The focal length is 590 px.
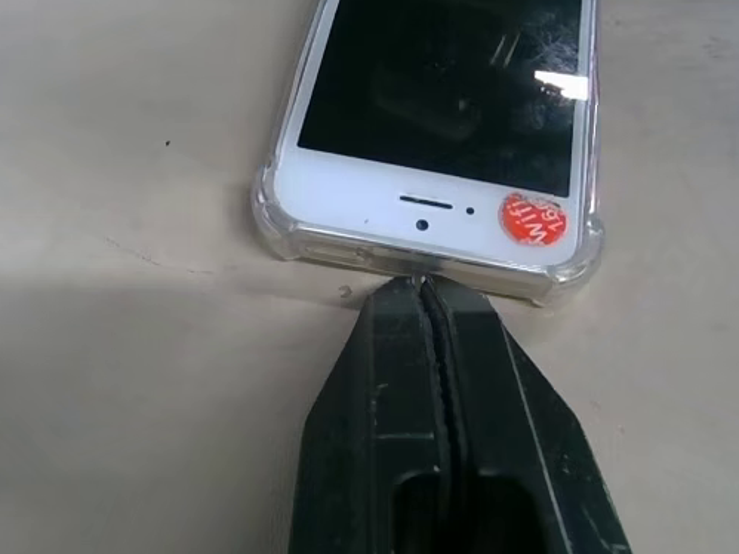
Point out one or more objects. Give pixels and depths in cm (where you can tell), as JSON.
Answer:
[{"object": "round orange sticker", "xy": [533, 219], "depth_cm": 10.4}, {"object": "clear plastic phone case", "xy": [279, 219]}]

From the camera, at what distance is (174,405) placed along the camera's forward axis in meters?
0.094

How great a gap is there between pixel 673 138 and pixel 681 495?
0.241 ft

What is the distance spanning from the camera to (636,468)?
0.303 feet

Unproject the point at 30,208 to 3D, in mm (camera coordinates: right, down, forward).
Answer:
(-65, -13, 109)

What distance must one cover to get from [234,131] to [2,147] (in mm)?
47

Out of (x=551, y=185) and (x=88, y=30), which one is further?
(x=88, y=30)

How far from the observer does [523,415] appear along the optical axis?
64mm

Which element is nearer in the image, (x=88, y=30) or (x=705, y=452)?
(x=705, y=452)

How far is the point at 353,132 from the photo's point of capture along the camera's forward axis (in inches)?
4.33

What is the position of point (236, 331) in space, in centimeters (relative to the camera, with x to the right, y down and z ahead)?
(-2.3, 0.9, 10.1)

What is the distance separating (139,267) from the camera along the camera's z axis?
4.13 inches

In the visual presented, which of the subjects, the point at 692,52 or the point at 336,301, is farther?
the point at 692,52

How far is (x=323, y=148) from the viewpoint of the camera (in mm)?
108

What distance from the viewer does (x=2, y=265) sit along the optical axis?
0.342 feet

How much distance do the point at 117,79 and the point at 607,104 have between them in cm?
10.6

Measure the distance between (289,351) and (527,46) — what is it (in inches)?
3.11

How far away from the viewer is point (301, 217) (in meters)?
0.102
